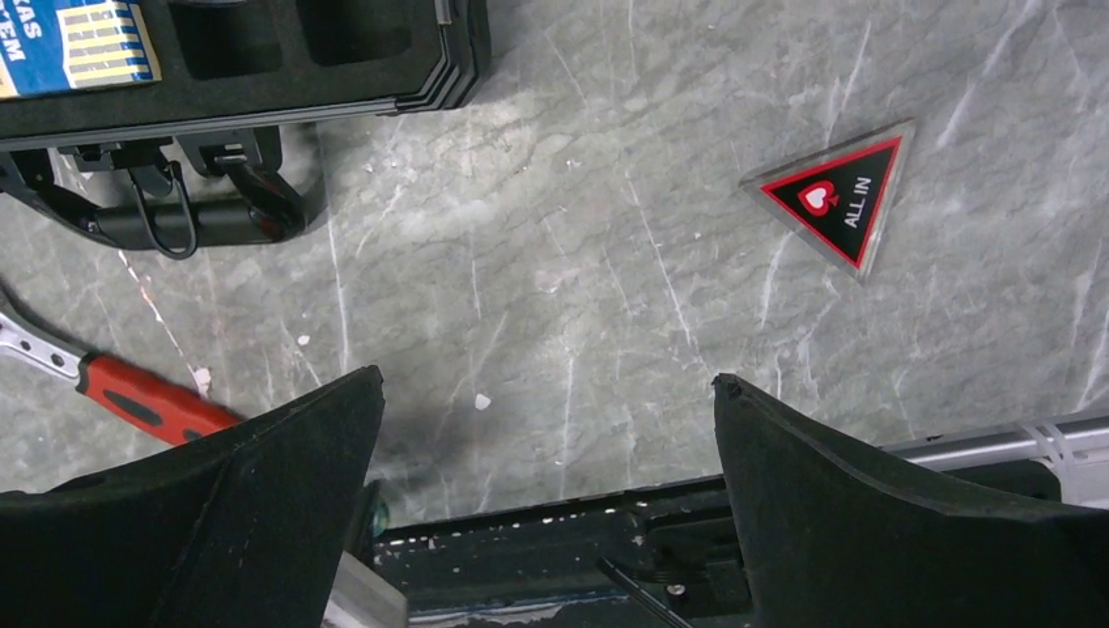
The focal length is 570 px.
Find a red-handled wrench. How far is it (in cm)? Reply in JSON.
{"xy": [156, 404], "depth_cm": 33.5}
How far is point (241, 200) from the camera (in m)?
0.268
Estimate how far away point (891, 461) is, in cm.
8.8
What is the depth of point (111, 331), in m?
0.339
